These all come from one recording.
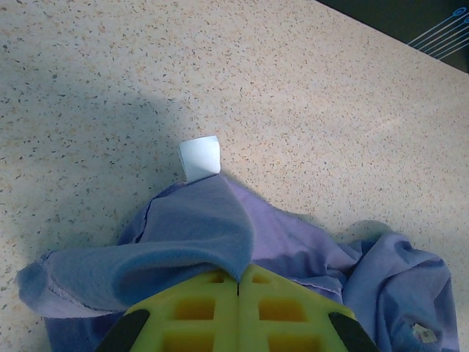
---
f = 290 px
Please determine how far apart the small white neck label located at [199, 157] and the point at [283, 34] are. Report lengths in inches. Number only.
9.9
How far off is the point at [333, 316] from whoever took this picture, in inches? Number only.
2.4
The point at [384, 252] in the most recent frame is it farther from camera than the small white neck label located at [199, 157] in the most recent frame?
Yep.
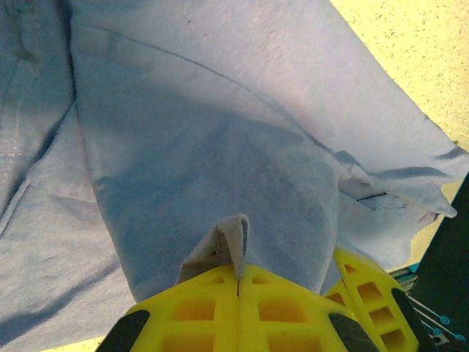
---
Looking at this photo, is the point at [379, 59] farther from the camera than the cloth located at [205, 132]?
Yep.
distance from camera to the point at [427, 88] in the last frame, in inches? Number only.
13.7
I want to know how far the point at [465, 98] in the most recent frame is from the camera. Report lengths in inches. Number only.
17.4
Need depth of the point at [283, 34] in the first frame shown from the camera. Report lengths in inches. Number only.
14.6
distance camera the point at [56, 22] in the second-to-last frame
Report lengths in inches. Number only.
9.3
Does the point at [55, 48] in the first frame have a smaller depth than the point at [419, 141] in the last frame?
Yep.
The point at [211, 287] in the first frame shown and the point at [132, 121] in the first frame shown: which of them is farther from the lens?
point at [132, 121] in the first frame shown
